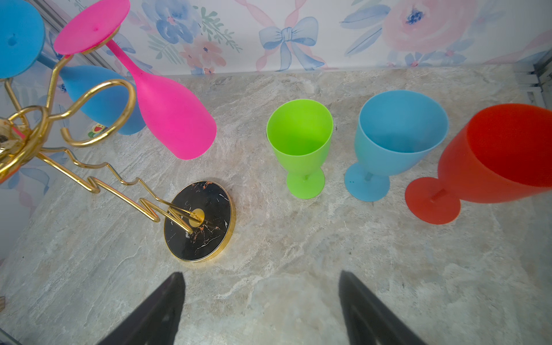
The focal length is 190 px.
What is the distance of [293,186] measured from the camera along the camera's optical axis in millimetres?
392

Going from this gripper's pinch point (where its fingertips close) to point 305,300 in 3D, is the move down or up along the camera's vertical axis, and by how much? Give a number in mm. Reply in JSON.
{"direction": "down", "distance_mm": 143}

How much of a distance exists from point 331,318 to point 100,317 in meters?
0.440

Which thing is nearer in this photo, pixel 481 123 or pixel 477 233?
pixel 481 123

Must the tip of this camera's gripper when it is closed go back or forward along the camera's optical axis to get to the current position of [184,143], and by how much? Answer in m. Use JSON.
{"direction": "forward", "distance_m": 0.176}

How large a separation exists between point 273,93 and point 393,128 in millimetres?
320

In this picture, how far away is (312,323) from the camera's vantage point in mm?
299

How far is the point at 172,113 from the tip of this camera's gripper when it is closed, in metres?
0.223

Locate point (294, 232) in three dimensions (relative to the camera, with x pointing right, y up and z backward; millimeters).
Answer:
(56, -104, -358)

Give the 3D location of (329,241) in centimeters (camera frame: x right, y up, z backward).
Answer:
(11.5, -11.3, -33.8)

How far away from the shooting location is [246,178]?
0.427 meters

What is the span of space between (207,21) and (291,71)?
0.240 m

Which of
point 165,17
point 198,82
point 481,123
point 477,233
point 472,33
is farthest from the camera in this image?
point 198,82

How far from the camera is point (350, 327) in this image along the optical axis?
84 millimetres

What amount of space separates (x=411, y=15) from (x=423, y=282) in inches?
17.62

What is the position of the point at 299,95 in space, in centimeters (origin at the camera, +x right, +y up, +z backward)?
(8.9, 18.1, -48.5)

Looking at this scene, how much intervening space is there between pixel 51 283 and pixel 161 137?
1.578 feet

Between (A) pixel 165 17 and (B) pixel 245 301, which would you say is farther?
(A) pixel 165 17

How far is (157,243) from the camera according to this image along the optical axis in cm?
41.6

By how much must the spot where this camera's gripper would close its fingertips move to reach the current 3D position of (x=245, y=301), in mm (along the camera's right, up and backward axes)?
(-33, -156, -238)

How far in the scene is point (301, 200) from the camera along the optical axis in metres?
0.379

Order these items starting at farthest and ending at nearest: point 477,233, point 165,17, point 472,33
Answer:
point 165,17 > point 472,33 > point 477,233

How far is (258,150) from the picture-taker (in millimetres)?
449

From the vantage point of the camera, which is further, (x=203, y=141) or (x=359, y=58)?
(x=359, y=58)

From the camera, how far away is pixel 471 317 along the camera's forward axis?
0.855 ft

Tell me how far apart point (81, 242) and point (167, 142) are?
41.5cm

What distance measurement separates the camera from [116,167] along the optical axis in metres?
0.536
